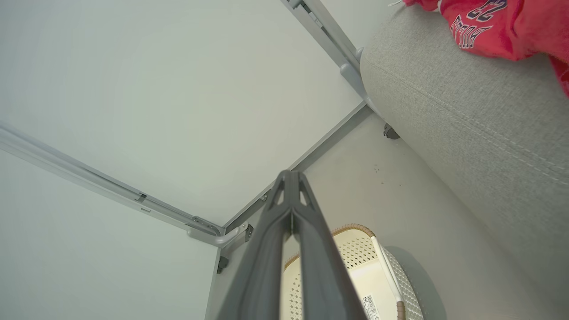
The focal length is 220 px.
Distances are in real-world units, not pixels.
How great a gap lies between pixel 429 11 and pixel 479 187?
23.6 centimetres

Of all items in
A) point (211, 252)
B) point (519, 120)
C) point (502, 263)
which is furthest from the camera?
point (211, 252)

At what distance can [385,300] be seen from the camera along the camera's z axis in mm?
466

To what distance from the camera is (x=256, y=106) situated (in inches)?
31.38

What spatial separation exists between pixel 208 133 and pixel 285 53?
0.409 metres

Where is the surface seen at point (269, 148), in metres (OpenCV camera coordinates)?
(-0.059, -0.047, 0.902)

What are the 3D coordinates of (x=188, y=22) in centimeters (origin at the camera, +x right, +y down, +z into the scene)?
(-28.2, -40.8, 63.4)

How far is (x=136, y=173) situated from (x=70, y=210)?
0.255 m

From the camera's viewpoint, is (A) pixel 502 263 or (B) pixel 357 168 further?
(B) pixel 357 168

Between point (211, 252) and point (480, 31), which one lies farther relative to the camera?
point (211, 252)

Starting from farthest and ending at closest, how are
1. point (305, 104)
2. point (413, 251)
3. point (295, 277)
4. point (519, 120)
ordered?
point (305, 104), point (295, 277), point (413, 251), point (519, 120)

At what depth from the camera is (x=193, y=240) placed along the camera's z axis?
97.7 cm

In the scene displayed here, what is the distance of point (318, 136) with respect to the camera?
890 mm

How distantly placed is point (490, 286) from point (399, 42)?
0.447 meters

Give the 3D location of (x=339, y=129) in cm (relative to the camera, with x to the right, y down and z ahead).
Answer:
(24.2, -13.1, 94.2)

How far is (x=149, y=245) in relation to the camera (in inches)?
32.77

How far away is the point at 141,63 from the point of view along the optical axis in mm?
685

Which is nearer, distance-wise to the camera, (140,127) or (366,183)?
(366,183)

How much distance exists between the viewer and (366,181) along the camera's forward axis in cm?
69.3

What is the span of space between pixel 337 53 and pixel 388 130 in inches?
11.95

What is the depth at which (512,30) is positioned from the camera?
0.160 metres

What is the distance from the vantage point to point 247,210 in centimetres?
114.2

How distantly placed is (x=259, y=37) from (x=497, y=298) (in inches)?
32.34
